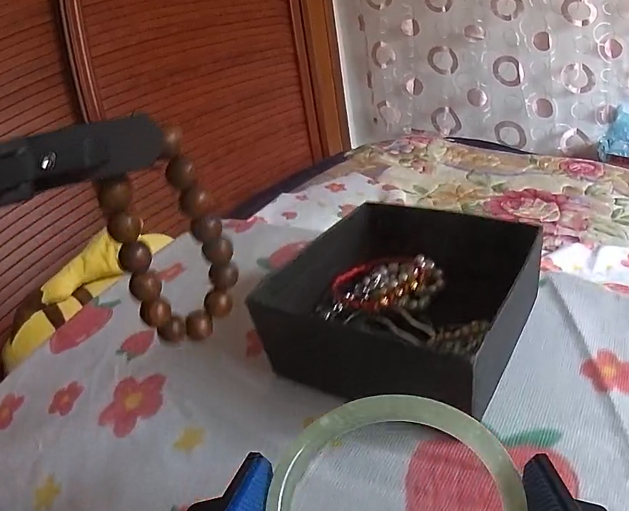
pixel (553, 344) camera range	8.9 inches.
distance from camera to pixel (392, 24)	77.7 inches.
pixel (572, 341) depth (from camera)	8.8 inches.
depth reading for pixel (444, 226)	10.9 inches.
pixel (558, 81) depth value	64.2 inches.
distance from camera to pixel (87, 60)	30.2 inches.
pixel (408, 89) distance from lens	82.7 inches.
